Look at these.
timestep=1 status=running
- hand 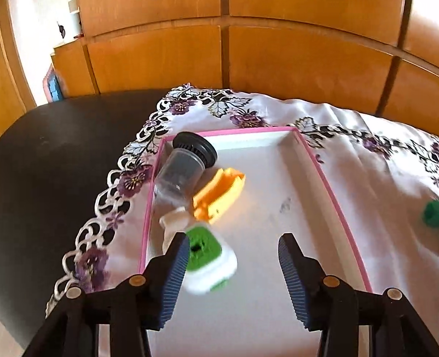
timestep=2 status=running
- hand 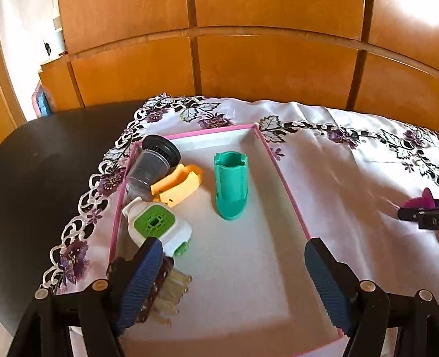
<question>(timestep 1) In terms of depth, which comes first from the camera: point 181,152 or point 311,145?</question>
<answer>Point 181,152</answer>
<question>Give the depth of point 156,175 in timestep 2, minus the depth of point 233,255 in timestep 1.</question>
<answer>8.9 centimeters</answer>
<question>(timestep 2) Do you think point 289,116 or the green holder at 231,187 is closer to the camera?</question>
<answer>The green holder at 231,187</answer>
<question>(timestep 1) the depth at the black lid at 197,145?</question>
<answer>24.4 centimeters</answer>
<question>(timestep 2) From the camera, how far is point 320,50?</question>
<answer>39.2 centimeters</answer>
